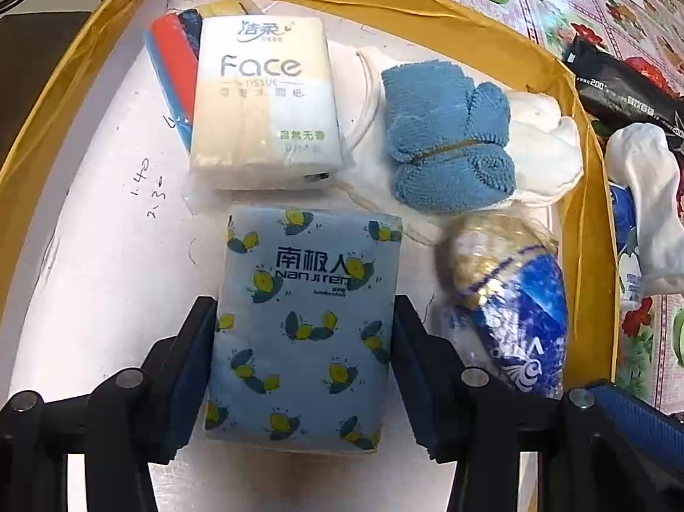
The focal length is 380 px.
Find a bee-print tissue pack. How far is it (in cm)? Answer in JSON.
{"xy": [305, 333], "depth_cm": 10.2}
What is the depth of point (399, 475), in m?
0.119
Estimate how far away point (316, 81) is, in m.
0.126
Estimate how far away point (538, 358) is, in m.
0.108
